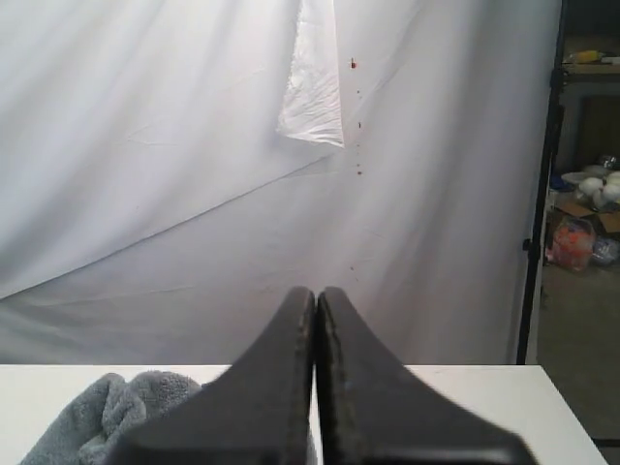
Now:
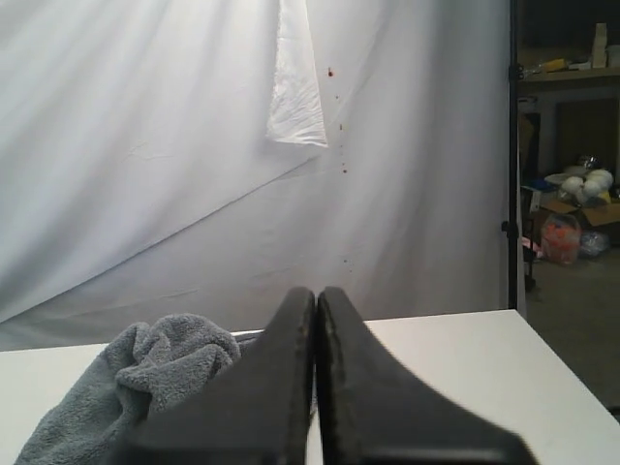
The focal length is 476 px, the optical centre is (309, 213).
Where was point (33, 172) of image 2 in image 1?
[20, 152]
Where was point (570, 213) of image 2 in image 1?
[585, 217]
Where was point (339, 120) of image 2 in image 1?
[358, 117]
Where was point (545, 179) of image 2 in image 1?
[562, 177]
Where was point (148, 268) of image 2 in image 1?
[140, 262]
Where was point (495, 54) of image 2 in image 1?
[538, 57]
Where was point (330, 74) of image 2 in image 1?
[353, 65]
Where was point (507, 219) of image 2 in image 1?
[530, 237]
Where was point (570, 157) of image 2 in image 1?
[590, 155]
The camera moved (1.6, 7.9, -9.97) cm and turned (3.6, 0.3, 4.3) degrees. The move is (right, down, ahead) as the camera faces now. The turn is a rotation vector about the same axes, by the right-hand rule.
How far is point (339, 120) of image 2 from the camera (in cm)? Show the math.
In image 1: (358, 117)
Lens distortion: small
Corrected for the turn = (358, 117) rotated by (-3.6, -0.3, -4.3) degrees = (349, 145)
Shift in y = 145 - 120 = 25 px
Pixels from centre = 145 - 213 = -68 px
Depth = (focal length × move down - pixels from centre × move ahead) / shift = (476 × 7.9 - (-68) × (-9.97)) / 25 = (3760.4 - 677.96) / 25 = 3082.44 / 25 = 123.3 cm
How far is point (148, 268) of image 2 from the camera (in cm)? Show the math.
In image 1: (140, 262)
Lens distortion: small
Corrected for the turn = (140, 262) rotated by (-3.6, -0.3, -4.3) degrees = (141, 305)
Shift in y = 305 - 268 = 37 px
Pixels from centre = 305 - 213 = 92 px
Depth = (focal length × move down - pixels from centre × move ahead) / shift = (476 × 7.9 - 92 × (-9.97)) / 37 = (3760.4 - (-917.24)) / 37 = 4677.64 / 37 = 126.4 cm
